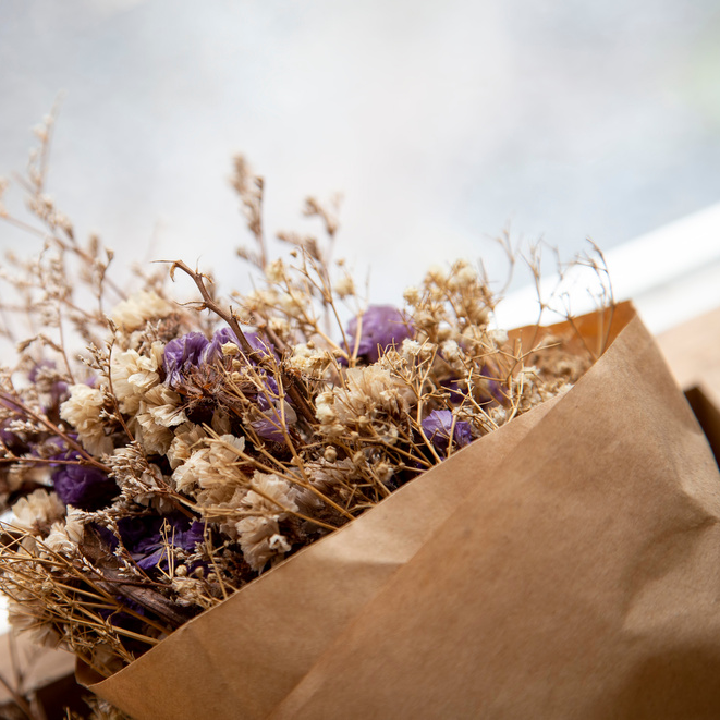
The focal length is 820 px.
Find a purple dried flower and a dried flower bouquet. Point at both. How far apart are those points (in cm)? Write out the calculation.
Purple dried flower: pixel (151, 538), depth ≈ 23.5 cm
Dried flower bouquet: pixel (185, 418), depth ≈ 21.7 cm
Difference across the image ≈ 3.8 cm
Depth difference = 23.5 - 21.7 = 1.8 cm
Total distance = √(difference across the image² + depth difference²) = √(3.8² + 1.8²) = 4.2 cm
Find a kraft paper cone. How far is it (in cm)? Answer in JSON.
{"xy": [296, 603], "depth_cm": 18.7}
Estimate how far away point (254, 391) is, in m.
0.216
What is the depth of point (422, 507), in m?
0.188
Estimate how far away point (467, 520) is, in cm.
18.6
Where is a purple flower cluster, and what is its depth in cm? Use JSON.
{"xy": [211, 353], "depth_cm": 21.7}
